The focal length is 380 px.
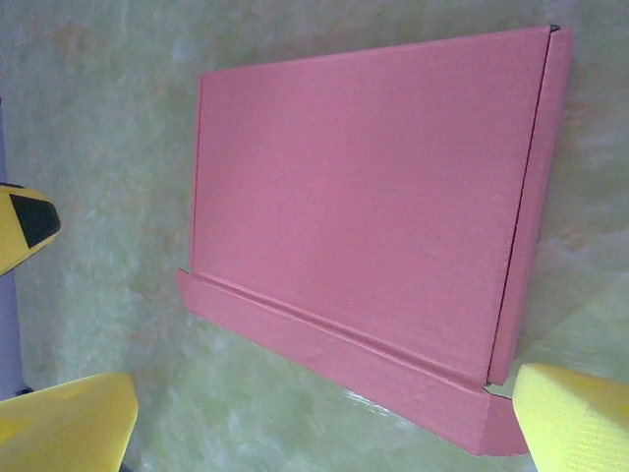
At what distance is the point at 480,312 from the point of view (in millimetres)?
144

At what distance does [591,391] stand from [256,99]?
0.645 ft

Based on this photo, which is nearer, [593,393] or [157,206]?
[593,393]

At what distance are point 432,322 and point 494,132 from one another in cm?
7.7

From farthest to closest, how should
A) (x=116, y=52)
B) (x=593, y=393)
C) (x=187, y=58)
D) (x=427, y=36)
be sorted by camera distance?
(x=116, y=52)
(x=187, y=58)
(x=427, y=36)
(x=593, y=393)

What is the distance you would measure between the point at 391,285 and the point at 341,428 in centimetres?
11.1

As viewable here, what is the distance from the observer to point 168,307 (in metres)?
0.333

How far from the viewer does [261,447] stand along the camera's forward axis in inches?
10.65

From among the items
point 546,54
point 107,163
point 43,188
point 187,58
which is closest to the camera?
point 546,54

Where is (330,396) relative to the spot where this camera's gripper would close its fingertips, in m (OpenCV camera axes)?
(0.006, 0.060, 0.137)

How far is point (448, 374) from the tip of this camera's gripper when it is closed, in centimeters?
8.2

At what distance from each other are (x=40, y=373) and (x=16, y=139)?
34.5 centimetres

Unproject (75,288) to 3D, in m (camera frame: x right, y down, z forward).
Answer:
(-0.292, 0.063, 0.457)

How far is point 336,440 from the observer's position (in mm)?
229

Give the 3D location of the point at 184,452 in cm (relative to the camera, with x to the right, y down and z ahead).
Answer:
(-11.7, 19.0, 33.4)

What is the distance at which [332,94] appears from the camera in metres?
0.182

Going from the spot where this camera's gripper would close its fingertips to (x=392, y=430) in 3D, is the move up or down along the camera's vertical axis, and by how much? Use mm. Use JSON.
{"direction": "down", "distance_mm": 68}

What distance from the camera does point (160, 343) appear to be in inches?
13.58

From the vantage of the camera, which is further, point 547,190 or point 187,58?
point 187,58

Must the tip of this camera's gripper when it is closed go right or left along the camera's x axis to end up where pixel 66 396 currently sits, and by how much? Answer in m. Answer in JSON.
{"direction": "left", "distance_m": 0.053}

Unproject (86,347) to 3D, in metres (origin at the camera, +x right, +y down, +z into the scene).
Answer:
(-0.272, 0.131, 0.448)

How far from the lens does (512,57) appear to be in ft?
0.439

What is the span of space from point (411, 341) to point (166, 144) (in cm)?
25.8

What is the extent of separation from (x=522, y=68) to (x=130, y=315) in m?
0.380

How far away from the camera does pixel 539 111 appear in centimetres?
13.0

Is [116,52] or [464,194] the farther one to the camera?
[116,52]

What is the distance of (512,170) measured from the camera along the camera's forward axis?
0.445 feet
